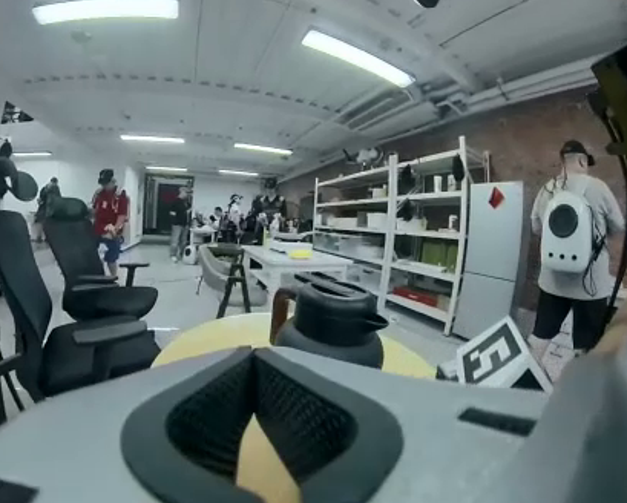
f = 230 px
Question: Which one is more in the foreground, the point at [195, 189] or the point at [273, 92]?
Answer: The point at [273, 92].

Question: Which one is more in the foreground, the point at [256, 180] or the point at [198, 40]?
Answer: The point at [198, 40].

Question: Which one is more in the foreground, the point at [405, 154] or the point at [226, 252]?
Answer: The point at [226, 252].

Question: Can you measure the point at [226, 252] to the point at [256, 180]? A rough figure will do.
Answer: Approx. 13 ft.

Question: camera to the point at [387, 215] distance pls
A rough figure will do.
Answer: Approx. 11 ft.

